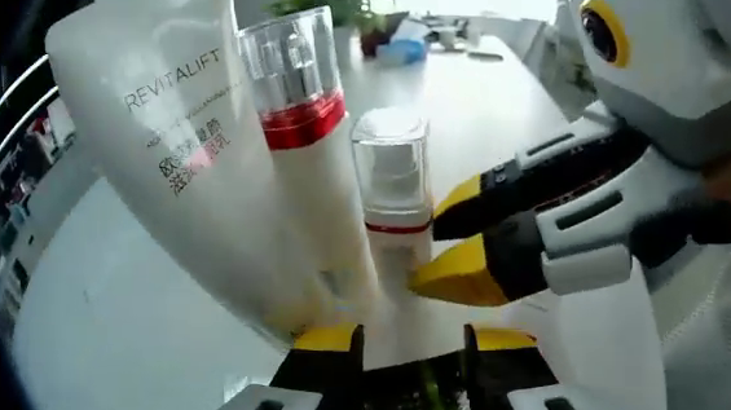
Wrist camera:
Operator: If the robot grabbed at the view's centre and missed the white tube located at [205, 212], which way should the next attempt move, right or left?
Robot: left
Operator: If the small bottle located at [390, 136] and the white tube were accidentally swapped, on which side of the small bottle located at [390, 136] would the white tube then be, right or left?
Robot: right
Operator: If the arm drove the camera straight at either of the small bottle located at [390, 136] or the white tube at the same speed, which would leave less time to stop before impact?
Robot: the white tube
Operator: Pushing a blind up over this picture from the bottom, which disappears first: the white tube or the small bottle located at [390, 136]?
Robot: the white tube
Operator: Pulling a blind down over this picture from the top, which disappears first: the white tube or the small bottle located at [390, 136]?
Robot: the small bottle
